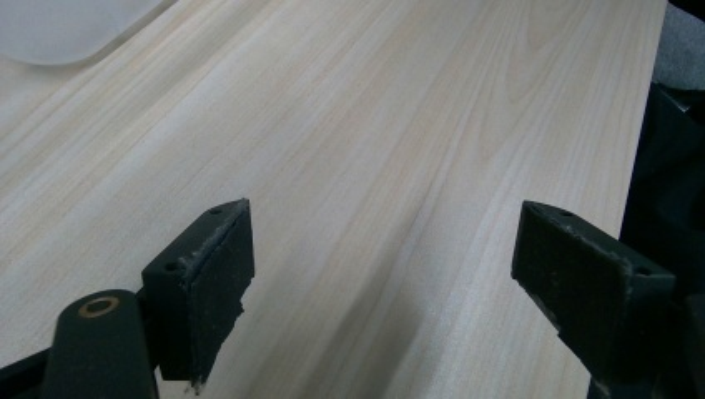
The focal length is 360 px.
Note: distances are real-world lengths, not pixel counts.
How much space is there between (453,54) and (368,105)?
58 mm

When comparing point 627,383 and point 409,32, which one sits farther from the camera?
point 409,32

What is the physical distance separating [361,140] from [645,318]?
0.366 feet

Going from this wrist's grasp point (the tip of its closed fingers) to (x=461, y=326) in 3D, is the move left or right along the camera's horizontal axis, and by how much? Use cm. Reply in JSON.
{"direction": "right", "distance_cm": 3.0}

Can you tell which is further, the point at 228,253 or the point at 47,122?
the point at 47,122

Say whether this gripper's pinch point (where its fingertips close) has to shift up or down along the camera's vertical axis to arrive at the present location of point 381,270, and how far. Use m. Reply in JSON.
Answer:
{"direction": "down", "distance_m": 0.019}

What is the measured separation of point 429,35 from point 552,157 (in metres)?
0.085

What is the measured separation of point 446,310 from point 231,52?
0.139 metres

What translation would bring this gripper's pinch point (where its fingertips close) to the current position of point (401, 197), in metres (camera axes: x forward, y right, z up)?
(0.033, 0.010, 0.009)

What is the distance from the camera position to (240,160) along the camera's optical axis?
140 millimetres

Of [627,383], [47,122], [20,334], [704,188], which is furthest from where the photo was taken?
[704,188]

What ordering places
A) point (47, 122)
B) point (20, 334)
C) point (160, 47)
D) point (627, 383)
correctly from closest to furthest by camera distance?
1. point (627, 383)
2. point (20, 334)
3. point (47, 122)
4. point (160, 47)

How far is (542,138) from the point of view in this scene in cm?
17.2

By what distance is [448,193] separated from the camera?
0.497 feet

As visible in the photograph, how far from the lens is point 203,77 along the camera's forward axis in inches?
5.89

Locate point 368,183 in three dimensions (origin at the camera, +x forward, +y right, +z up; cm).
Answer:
(14.6, 0.6, 0.7)

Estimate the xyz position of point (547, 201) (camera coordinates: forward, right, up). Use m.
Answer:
(0.160, 0.087, -0.001)

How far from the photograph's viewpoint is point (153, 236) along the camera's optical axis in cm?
12.3

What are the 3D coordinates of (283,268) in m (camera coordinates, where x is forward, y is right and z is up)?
(0.128, -0.025, -0.024)

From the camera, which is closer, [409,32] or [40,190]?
[40,190]

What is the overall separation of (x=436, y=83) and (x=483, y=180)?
5.2 centimetres

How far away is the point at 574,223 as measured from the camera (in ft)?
0.265

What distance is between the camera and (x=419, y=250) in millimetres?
140

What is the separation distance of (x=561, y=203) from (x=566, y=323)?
98 mm

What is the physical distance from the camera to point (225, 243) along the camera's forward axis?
2.96 inches

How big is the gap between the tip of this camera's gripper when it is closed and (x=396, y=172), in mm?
43

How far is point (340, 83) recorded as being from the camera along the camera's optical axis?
162mm
